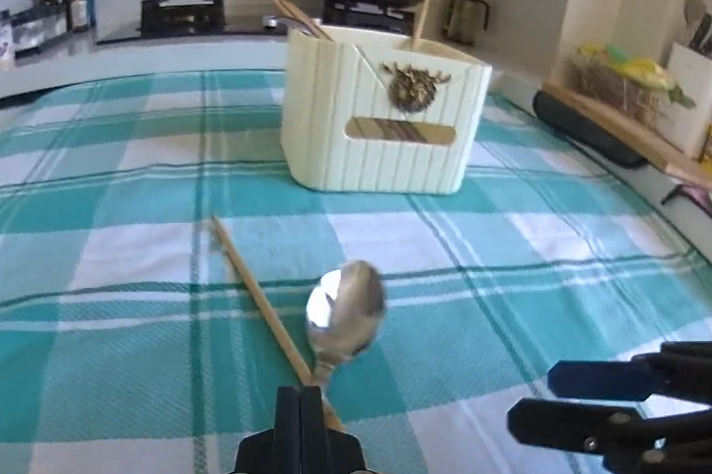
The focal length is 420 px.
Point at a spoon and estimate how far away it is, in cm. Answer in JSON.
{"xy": [344, 310], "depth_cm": 20.9}
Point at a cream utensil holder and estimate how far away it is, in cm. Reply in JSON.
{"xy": [363, 126], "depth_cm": 30.0}
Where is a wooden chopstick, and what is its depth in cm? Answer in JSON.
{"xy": [250, 282], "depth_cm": 24.1}
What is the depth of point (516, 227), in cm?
32.7
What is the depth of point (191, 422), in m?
0.175
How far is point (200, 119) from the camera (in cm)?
45.2
